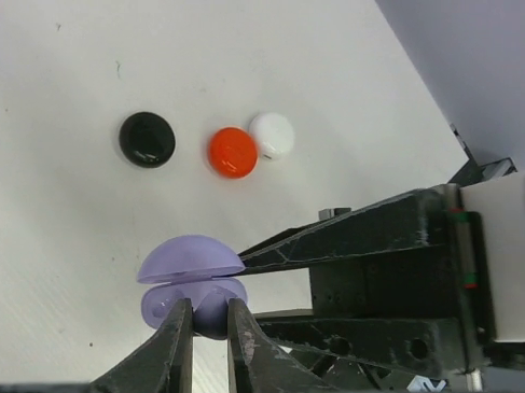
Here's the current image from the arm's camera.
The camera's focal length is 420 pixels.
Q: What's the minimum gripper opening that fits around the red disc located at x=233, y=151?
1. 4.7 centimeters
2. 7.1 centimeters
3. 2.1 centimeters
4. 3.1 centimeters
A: 1. 4.7 centimeters
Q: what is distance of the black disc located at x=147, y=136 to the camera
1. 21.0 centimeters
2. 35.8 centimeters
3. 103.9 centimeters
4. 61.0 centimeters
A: 2. 35.8 centimeters
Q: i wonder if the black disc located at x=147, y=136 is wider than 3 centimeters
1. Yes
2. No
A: 1. Yes
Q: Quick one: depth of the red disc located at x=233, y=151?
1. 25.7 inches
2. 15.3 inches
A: 2. 15.3 inches
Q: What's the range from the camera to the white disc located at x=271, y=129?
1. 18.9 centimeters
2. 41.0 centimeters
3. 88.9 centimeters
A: 2. 41.0 centimeters
